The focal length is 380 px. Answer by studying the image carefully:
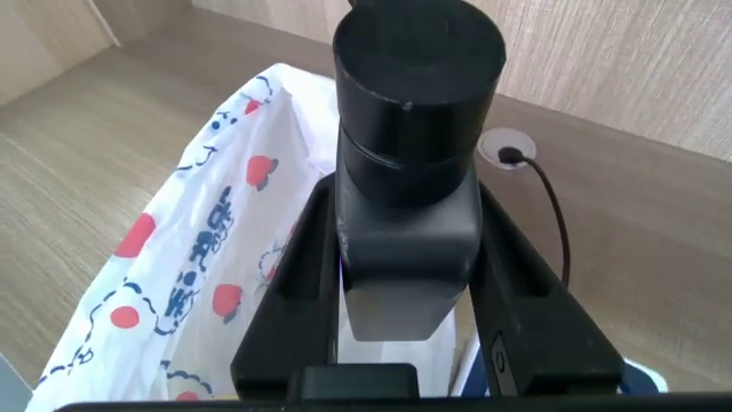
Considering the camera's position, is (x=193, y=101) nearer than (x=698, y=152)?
No

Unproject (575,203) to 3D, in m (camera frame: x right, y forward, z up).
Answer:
(0.198, 0.339, 0.000)

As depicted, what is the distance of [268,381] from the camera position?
0.07 meters

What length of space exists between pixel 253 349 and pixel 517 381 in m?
0.05

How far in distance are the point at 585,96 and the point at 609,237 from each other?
0.530ft

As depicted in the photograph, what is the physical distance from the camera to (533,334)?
0.234 feet

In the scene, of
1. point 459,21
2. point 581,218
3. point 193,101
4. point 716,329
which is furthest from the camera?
point 193,101

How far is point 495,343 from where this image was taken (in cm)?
8.4

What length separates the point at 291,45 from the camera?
0.54 meters

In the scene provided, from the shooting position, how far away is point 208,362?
269 millimetres

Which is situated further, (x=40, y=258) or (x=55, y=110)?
(x=55, y=110)

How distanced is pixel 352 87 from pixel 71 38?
663 mm

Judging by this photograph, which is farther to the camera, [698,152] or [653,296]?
[698,152]

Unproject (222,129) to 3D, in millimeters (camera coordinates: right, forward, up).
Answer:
(-96, 254, 50)

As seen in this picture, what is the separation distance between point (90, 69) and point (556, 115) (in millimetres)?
637

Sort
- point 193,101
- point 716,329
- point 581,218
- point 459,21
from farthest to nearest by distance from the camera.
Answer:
point 193,101 → point 581,218 → point 716,329 → point 459,21

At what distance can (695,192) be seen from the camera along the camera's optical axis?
1.097ft

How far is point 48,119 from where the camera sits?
18.51 inches

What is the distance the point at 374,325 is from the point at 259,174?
8.31 inches

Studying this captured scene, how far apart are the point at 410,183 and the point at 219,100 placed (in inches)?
17.87

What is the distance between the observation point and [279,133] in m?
0.31

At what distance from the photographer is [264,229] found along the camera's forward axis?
1.049 ft

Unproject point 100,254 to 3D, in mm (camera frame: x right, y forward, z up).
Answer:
(-235, 330, -46)
